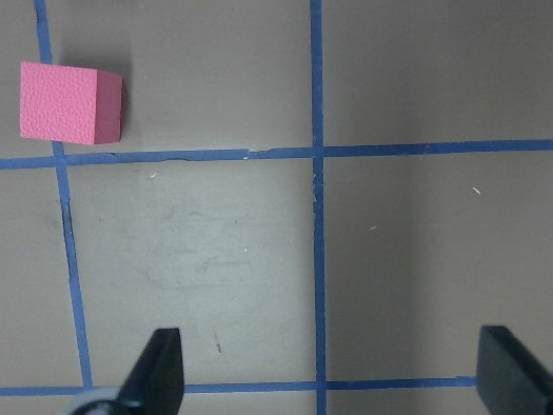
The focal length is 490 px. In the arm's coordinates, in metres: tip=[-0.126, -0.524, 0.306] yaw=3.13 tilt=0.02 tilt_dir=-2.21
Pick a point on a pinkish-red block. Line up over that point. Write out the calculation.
Pinkish-red block: at (71, 104)
Where the gripper would land: (310, 194)
Offset right in the image ≈ -0.190 m
Offset up in the image ≈ 0.083 m
Image right, in the arm's axes = (cos(yaw), sin(yaw)) = (cos(3.13), sin(3.13)) = (-1.000, 0.012)
Image up, in the arm's axes = (-sin(yaw), cos(yaw)) = (-0.012, -1.000)
Move = offset right × image right + offset up × image up = -0.190 × (-1.000, 0.012) + 0.083 × (-0.012, -1.000) = (0.189, -0.085) m
Target = tip + move = (-0.126, -0.524) + (0.189, -0.085) = (0.063, -0.609) m
Length of the move = √(0.189² + (-0.085)²) = 0.207 m
Lined up before moving (within 0.02 m)? 0.207 ≥ 0.02, so no
